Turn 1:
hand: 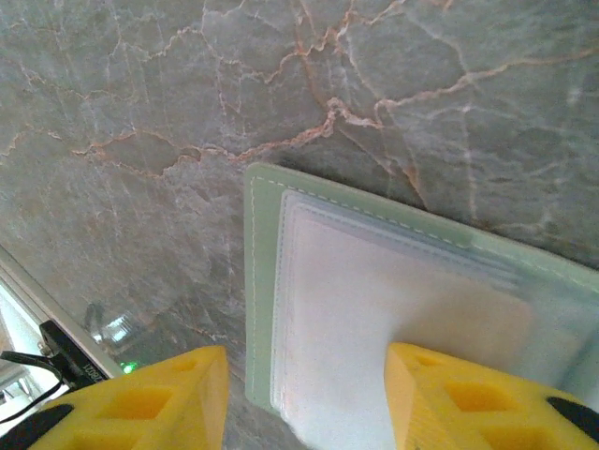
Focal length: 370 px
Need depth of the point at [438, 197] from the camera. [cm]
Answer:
7.9 cm
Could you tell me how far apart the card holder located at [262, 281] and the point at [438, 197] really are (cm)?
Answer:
6.5 cm
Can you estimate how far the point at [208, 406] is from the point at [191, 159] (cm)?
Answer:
7.9 cm
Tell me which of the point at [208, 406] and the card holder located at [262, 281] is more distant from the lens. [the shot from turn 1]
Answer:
The card holder located at [262, 281]
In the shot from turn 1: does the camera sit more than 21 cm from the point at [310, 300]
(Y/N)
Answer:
N
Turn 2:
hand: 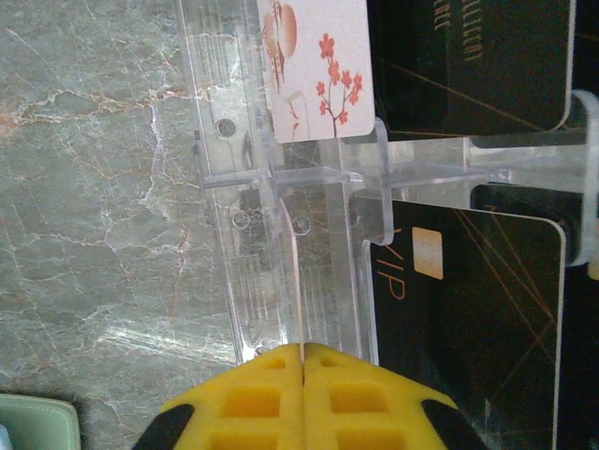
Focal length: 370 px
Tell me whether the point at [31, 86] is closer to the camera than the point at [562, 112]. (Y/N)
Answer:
N
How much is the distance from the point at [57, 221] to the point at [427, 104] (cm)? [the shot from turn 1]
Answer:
24.1 cm
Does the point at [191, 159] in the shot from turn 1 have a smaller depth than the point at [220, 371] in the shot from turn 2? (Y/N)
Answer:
Y
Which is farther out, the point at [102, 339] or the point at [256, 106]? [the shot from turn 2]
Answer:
The point at [102, 339]
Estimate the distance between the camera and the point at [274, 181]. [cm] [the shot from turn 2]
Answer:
14.8 cm
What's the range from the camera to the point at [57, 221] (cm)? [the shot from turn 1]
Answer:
23.0 cm
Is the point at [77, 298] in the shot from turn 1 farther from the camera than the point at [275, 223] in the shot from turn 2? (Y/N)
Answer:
Y
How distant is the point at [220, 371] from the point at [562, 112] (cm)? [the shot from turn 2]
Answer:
16.2 cm
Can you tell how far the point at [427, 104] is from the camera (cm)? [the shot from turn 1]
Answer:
7.3 cm
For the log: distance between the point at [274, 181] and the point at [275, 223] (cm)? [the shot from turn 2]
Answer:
1.8 cm
